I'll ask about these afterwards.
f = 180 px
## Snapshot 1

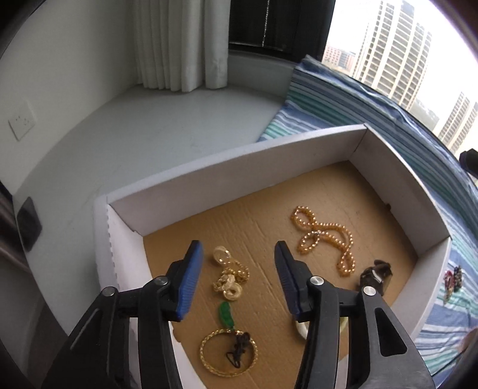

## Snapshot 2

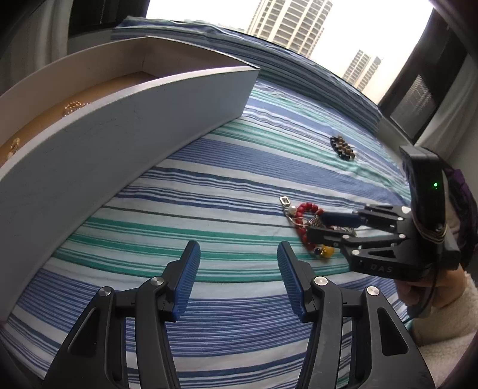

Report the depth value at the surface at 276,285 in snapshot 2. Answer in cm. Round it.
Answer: 16 cm.
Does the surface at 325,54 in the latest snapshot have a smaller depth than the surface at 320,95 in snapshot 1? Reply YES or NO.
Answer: NO.
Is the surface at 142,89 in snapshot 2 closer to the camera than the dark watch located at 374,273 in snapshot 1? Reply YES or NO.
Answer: YES.
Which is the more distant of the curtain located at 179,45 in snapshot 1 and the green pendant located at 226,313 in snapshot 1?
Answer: The curtain.
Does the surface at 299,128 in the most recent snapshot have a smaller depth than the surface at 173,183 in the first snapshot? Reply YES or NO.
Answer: NO.
